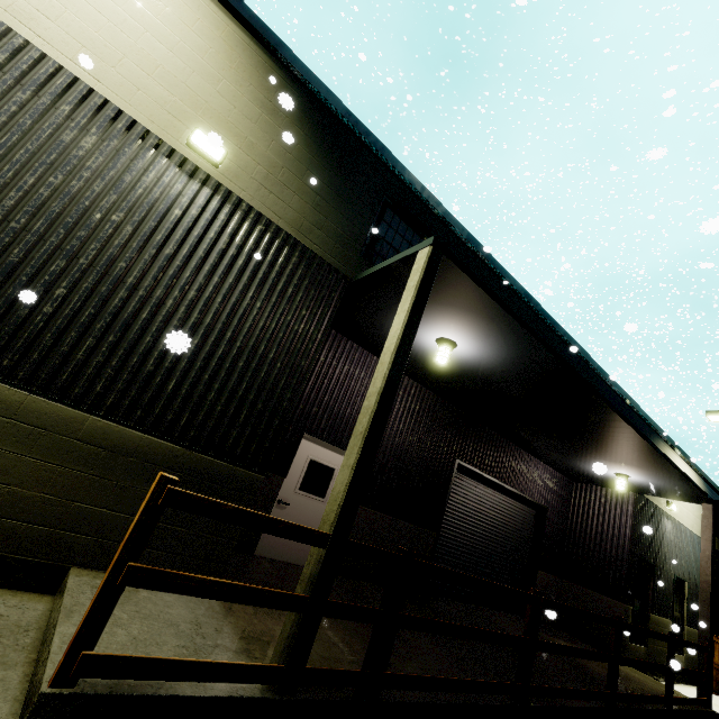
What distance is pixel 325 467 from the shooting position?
8023mm

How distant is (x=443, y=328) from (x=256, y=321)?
326cm

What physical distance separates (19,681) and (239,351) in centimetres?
358

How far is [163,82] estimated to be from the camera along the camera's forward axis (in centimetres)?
484

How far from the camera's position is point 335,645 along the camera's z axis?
443 centimetres

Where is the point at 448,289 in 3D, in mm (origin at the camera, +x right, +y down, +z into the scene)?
(1331, -1047, 5359)

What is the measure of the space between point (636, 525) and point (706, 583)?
2.26 metres

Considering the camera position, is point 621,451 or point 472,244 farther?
point 621,451

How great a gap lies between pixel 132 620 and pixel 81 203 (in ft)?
14.7

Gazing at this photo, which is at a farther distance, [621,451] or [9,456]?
[621,451]

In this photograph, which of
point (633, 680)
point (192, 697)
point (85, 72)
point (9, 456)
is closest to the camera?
point (192, 697)

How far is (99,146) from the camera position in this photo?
172 inches

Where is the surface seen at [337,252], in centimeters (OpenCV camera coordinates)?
(-38, -184, 618)

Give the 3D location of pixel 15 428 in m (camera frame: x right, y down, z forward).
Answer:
(-3.57, 0.72, 3.73)

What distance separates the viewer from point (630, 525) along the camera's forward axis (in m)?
11.7

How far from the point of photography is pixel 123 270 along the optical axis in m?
4.39

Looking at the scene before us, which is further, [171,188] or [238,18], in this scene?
[238,18]

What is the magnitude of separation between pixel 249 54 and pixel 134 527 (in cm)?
666

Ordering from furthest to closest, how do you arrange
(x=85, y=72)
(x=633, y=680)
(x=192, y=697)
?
(x=633, y=680)
(x=85, y=72)
(x=192, y=697)

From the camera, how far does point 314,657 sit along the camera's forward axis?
3928mm

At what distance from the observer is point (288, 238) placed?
5672mm

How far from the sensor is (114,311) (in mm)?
4297

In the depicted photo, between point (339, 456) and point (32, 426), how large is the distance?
557 cm
